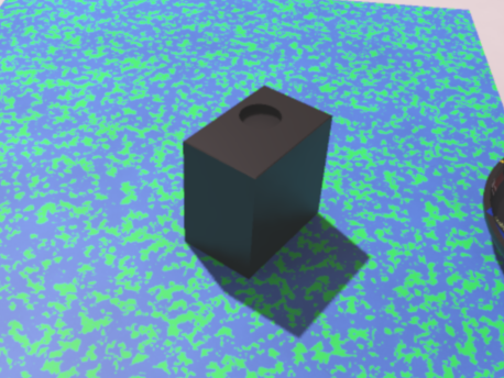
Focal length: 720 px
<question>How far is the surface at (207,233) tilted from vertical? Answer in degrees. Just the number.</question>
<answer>0</answer>
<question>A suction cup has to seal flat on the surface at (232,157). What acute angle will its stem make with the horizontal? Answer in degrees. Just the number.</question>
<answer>90</answer>
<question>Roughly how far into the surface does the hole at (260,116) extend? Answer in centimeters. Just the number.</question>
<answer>0.5</answer>
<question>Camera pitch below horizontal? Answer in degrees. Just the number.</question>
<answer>41</answer>
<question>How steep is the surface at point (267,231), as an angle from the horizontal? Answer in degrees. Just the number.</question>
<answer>90</answer>
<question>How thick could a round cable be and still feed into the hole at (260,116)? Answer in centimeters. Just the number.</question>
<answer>2.3</answer>
